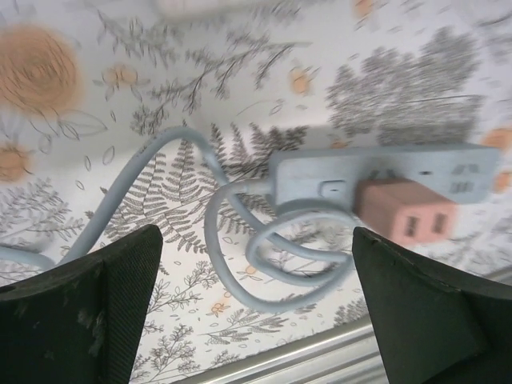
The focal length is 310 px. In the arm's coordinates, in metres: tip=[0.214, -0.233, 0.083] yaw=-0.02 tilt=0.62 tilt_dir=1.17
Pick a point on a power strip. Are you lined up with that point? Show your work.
Power strip: at (458, 171)
Where the gripper would land, going straight down: (234, 198)
Error right in the image ≈ 0.163 m
Error up in the image ≈ 0.009 m
Image right, in the arm's axes = (cos(yaw), sin(yaw)) = (cos(-0.02), sin(-0.02)) = (1.000, -0.020)
Image up, in the arm's axes = (-sin(yaw), cos(yaw)) = (0.020, 1.000)
Move = error right × image right + error up × image up = 0.163 × (1.000, -0.020) + 0.009 × (0.020, 1.000) = (0.163, 0.006) m
Goal = tip + move = (0.214, -0.233) + (0.163, 0.006) = (0.377, -0.227) m
Distance to move = √(0.163² + 0.006²) = 0.163 m
Lined up (within 0.02 m)? 0.163 ≥ 0.02, so no
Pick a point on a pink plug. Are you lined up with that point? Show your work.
Pink plug: at (404, 211)
Where the gripper would land, going straight down: (234, 198)
Error right in the image ≈ 0.083 m
Error up in the image ≈ 0.002 m
Image right, in the arm's axes = (cos(yaw), sin(yaw)) = (cos(-0.02), sin(-0.02)) = (1.000, -0.020)
Image up, in the arm's axes = (-sin(yaw), cos(yaw)) = (0.020, 1.000)
Move = error right × image right + error up × image up = 0.083 × (1.000, -0.020) + 0.002 × (0.020, 1.000) = (0.083, 0.000) m
Goal = tip + move = (0.214, -0.233) + (0.083, 0.000) = (0.297, -0.233) m
Distance to move = √(0.083² + 0.000²) = 0.083 m
Lined up (within 0.02 m)? 0.083 ≥ 0.02, so no
